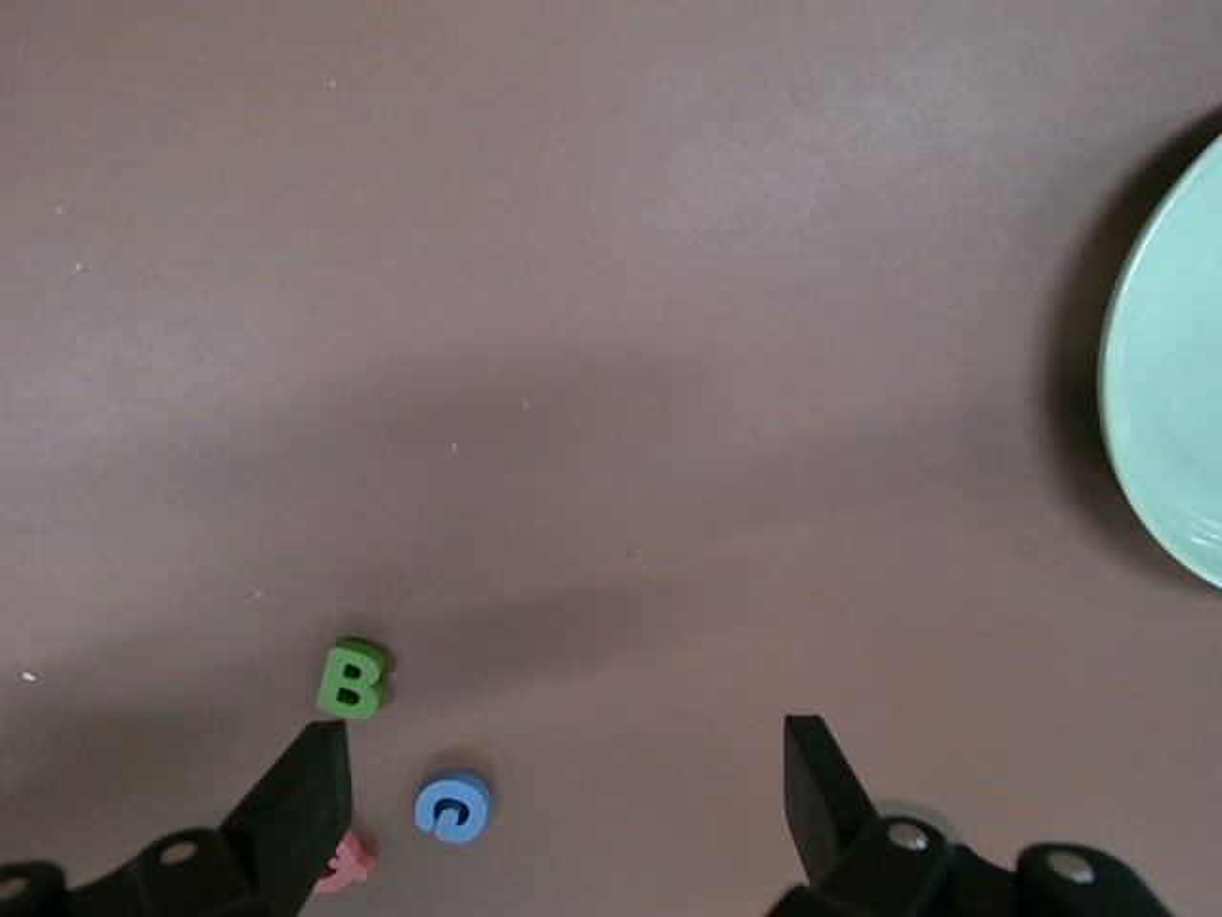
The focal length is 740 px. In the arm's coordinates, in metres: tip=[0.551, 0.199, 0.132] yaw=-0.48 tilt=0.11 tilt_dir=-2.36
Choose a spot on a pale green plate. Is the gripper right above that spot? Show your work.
Pale green plate: at (1159, 362)
Spot straight below the gripper: (595, 537)
Offset right in the image ≈ 0.214 m
Offset up in the image ≈ 0.068 m
Image right, in the arm's axes = (cos(yaw), sin(yaw)) = (cos(-0.48), sin(-0.48)) = (0.887, -0.462)
Image up, in the arm's axes = (-sin(yaw), cos(yaw)) = (0.462, 0.887)
Move = offset right × image right + offset up × image up = 0.214 × (0.887, -0.462) + 0.068 × (0.462, 0.887) = (0.221, -0.039) m
New position = tip + move = (0.551, 0.199) + (0.221, -0.039) = (0.772, 0.160) m
Length of the move = √(0.221² + (-0.039)²) = 0.224 m
Lined up (within 0.02 m)? 0.224 ≥ 0.02, so no
